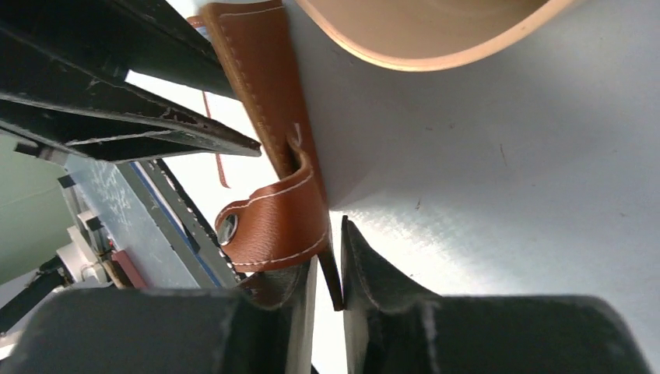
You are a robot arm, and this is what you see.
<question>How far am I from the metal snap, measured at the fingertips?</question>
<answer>around 54 millimeters</answer>
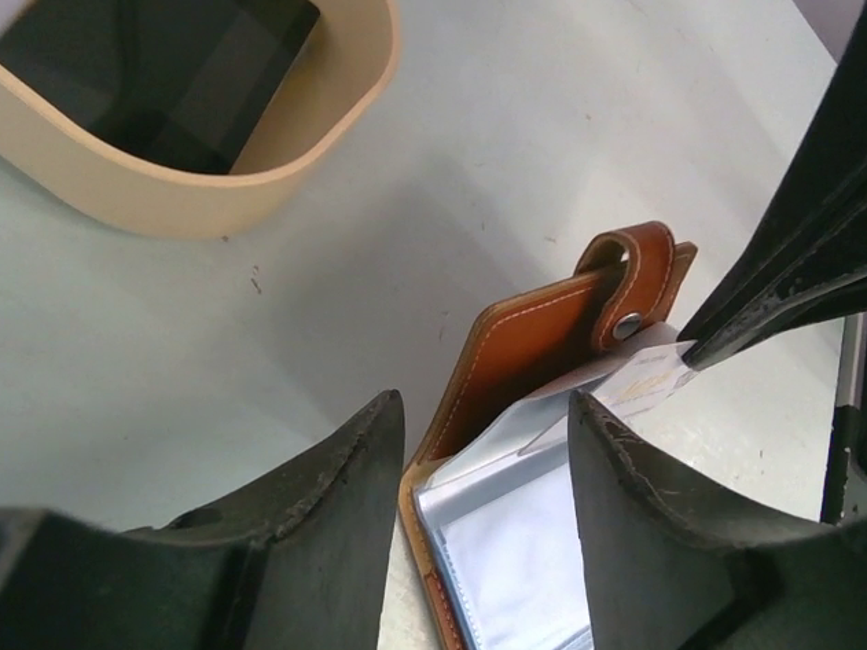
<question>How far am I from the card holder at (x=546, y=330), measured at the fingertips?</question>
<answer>around 24 millimeters</answer>
